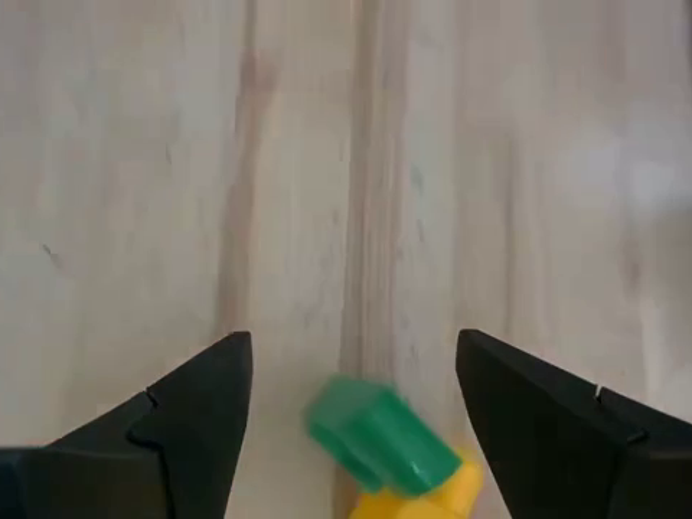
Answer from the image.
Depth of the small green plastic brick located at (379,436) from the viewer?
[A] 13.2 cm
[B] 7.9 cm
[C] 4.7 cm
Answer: [A]
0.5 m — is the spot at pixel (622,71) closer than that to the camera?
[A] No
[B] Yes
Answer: [B]
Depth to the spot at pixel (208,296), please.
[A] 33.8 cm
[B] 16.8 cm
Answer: [B]
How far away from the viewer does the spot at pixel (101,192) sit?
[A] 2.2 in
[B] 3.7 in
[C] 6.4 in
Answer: [C]
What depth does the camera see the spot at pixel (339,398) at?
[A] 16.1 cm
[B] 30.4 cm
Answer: [A]
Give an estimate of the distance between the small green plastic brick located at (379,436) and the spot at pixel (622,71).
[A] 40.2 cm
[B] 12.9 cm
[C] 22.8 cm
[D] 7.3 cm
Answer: [C]
